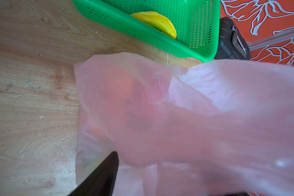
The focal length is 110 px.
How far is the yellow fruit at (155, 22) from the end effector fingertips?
The Euclidean distance from the gripper fingertips to the yellow fruit at (155, 22) is 11.3 in.
